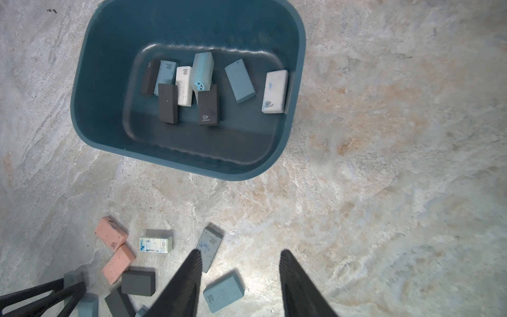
1. What lateral direction should the gripper take to approach the ink-stained white eraser at (150,245)?
Left.
2. is the small white eraser at (275,89) farther than 29cm from the gripper fingertips, measured straight-line? Answer yes or no.
No.
3. To put the small white eraser at (275,89) where the grey eraser at (138,281) is, should it go right or left in the photo?
Left.
4. The grey eraser at (138,281) remains still. In the picture, must the small white eraser at (275,89) travel down or up to get to it?
Down.
